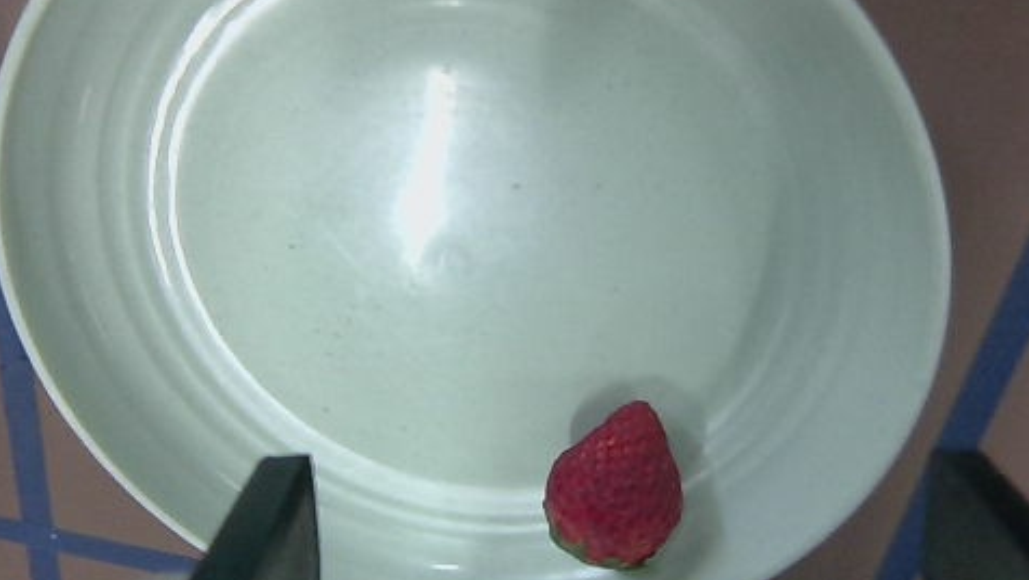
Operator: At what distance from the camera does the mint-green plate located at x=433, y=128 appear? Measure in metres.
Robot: It's about 0.210 m away.
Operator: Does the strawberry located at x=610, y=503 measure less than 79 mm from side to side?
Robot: yes
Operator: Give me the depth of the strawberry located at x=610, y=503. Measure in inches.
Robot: I'd estimate 8.8 in.
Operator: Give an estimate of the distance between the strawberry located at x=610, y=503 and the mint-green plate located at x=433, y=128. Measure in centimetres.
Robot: approx 9.1 cm
